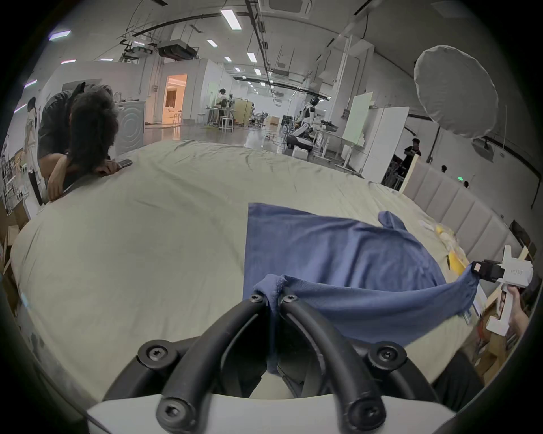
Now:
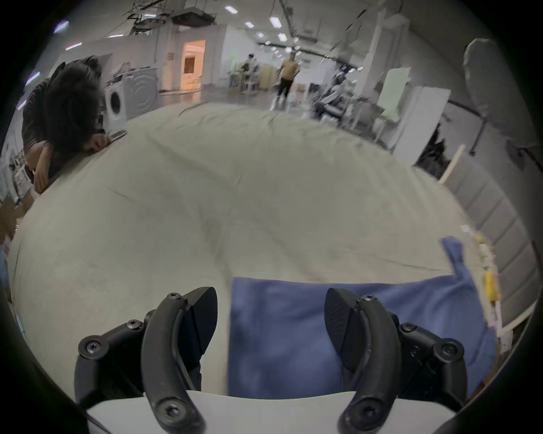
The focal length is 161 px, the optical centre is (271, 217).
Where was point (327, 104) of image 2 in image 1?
[298, 136]
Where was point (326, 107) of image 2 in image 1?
[298, 138]
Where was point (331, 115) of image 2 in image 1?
[302, 146]
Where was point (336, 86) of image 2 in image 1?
[306, 118]
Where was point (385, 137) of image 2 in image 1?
[353, 162]
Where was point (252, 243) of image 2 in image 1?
[238, 225]
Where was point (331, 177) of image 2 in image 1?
[288, 194]
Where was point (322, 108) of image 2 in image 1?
[294, 140]
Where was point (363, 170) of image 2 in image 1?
[315, 188]
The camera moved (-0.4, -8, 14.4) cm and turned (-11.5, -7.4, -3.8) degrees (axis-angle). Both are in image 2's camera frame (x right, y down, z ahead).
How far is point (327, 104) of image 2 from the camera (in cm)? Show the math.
Match in image 1: (298, 136)
Lens distortion: too large to triangulate
Estimated depth ≈ 299.2 cm
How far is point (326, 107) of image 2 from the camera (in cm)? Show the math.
Match in image 1: (298, 138)
Lens distortion: too large to triangulate
Estimated depth ≈ 295.5 cm
